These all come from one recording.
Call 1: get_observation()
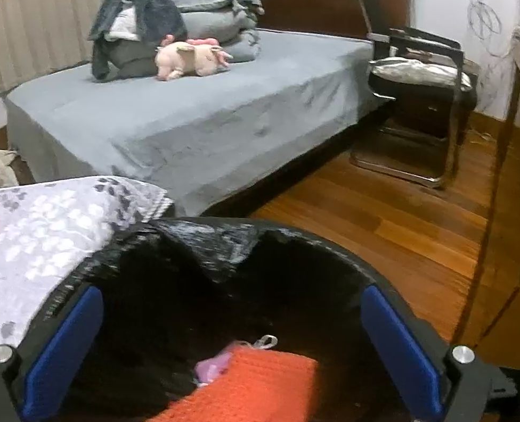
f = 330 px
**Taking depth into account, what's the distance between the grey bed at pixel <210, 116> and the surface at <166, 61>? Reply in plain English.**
The distance separating the grey bed at pixel <210, 116> and the surface at <166, 61> is roughly 486 millimetres.

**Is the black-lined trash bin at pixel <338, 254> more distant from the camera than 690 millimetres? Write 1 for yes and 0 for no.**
0

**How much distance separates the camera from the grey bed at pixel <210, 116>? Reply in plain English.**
From the lens, the grey bed at pixel <210, 116> is about 909 millimetres away.

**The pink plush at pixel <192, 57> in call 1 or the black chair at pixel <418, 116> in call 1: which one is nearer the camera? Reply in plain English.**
Between the pink plush at pixel <192, 57> in call 1 and the black chair at pixel <418, 116> in call 1, the one that comes first in depth is the pink plush.

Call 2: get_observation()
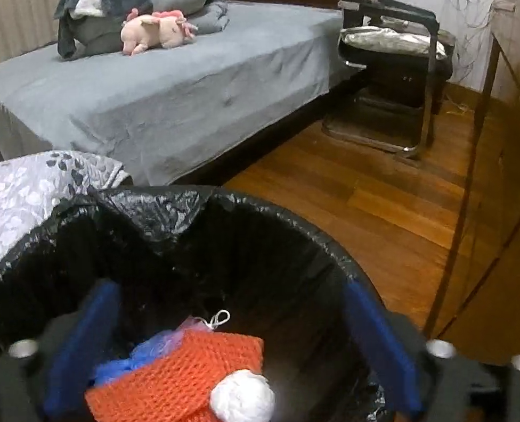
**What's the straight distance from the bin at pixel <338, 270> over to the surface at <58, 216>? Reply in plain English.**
The distance from the bin at pixel <338, 270> to the surface at <58, 216> is 264 millimetres.

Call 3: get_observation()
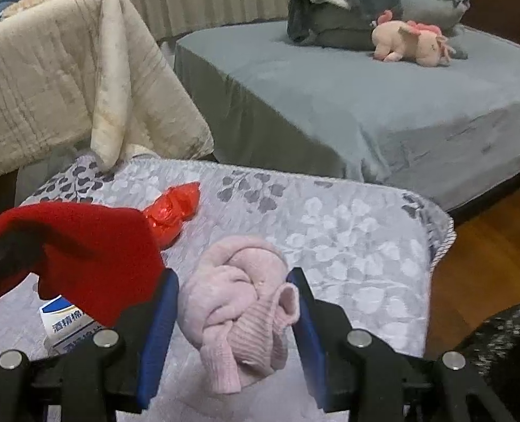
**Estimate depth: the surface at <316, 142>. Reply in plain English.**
In this image, the depth of the surface at <316, 142> is roughly 647 millimetres.

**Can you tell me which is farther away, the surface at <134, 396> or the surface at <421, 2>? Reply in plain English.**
Ranking the surface at <134, 396> and the surface at <421, 2> by depth, the farther comes out as the surface at <421, 2>.

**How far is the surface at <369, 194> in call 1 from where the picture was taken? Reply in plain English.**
The distance between the camera and the surface at <369, 194> in call 1 comes out to 1312 millimetres.

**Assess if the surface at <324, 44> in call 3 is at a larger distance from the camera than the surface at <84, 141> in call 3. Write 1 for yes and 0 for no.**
1

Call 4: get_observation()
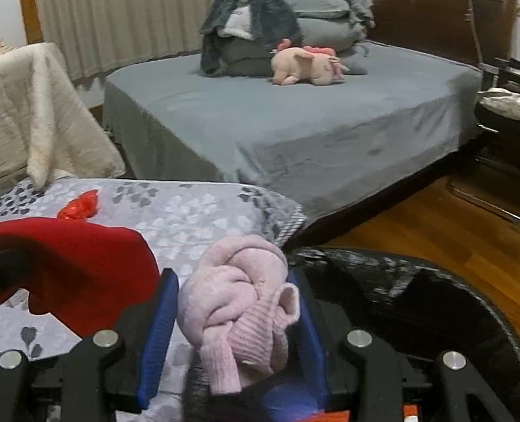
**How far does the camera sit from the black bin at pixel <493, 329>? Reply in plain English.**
The distance between the lens and the black bin at pixel <493, 329> is 270 millimetres.

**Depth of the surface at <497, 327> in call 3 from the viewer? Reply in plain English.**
From where the picture was taken, the surface at <497, 327> in call 3 is about 192 millimetres away.

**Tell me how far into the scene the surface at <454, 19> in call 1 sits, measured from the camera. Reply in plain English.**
By my estimate, the surface at <454, 19> in call 1 is 1549 millimetres from the camera.

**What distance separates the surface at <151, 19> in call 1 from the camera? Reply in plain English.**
By my estimate, the surface at <151, 19> in call 1 is 1223 millimetres from the camera.

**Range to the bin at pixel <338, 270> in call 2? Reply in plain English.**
The distance from the camera to the bin at pixel <338, 270> in call 2 is 258 millimetres.

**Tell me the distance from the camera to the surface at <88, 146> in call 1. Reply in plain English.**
The camera is separated from the surface at <88, 146> in call 1 by 738 millimetres.

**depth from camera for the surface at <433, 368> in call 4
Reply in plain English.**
The surface at <433, 368> in call 4 has a depth from the camera of 70 millimetres.

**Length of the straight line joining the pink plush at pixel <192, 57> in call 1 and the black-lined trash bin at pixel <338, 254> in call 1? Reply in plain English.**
The distance of the pink plush at pixel <192, 57> in call 1 from the black-lined trash bin at pixel <338, 254> in call 1 is about 1129 millimetres.

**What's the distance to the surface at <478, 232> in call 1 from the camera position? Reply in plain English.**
In camera coordinates, the surface at <478, 232> in call 1 has a depth of 1087 millimetres.

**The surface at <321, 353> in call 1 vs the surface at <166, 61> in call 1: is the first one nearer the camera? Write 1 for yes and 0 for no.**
1

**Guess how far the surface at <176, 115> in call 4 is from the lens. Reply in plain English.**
Looking through the camera, the surface at <176, 115> in call 4 is about 1026 millimetres away.

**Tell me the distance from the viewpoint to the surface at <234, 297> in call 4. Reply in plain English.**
The distance from the camera to the surface at <234, 297> in call 4 is 111 millimetres.

